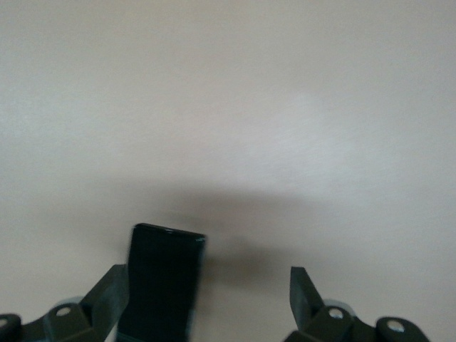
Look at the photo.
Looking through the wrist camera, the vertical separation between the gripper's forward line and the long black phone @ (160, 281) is 4.8 cm down.
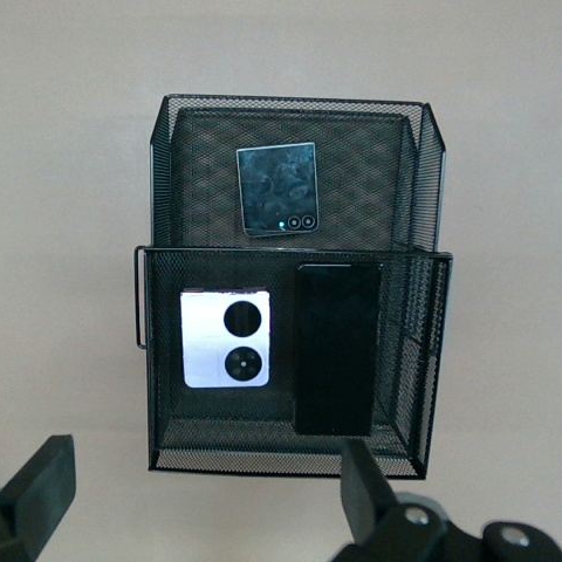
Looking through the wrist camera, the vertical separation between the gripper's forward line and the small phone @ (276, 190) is 11.5 cm up.
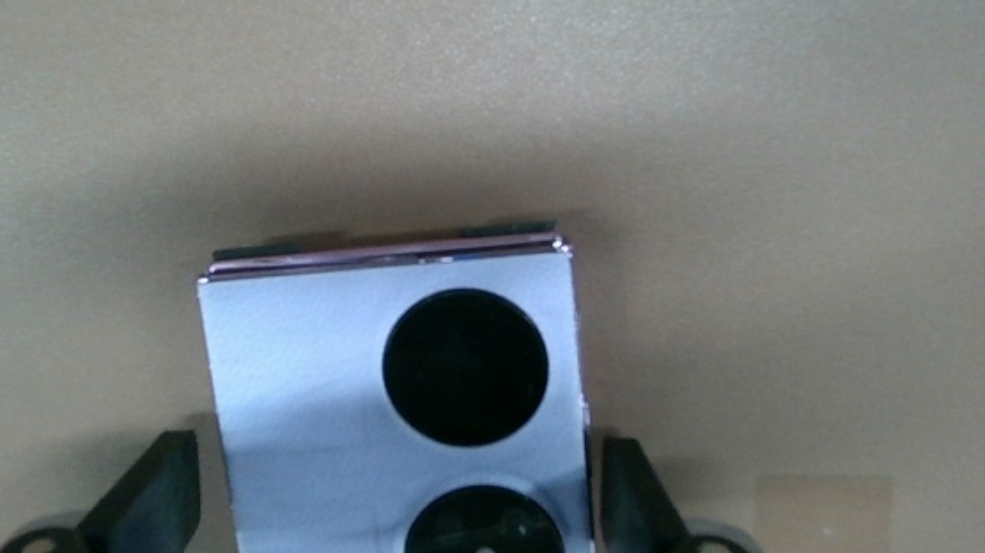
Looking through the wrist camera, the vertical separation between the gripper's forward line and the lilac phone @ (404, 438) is 1.5 cm up.
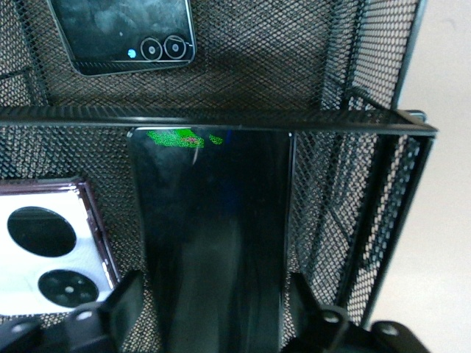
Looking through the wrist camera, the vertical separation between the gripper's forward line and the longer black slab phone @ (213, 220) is 3.9 cm up.
